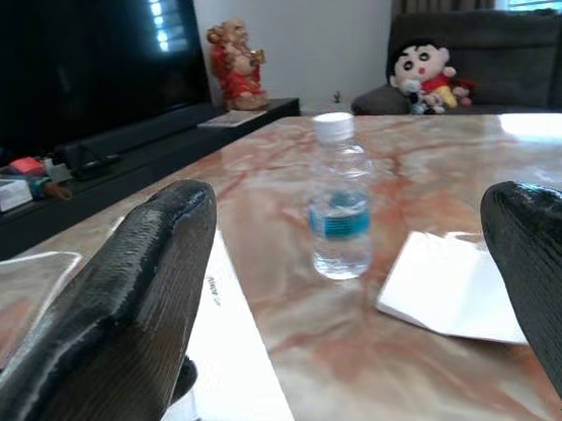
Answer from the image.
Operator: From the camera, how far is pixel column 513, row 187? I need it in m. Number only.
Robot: 0.089
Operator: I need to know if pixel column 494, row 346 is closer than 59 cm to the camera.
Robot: Yep
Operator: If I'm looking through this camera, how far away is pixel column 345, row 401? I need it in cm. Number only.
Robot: 23.1
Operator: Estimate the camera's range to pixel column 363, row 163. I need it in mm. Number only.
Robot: 308
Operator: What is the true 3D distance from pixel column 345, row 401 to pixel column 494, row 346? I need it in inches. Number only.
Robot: 4.0
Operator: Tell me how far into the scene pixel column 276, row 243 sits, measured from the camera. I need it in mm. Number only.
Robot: 405
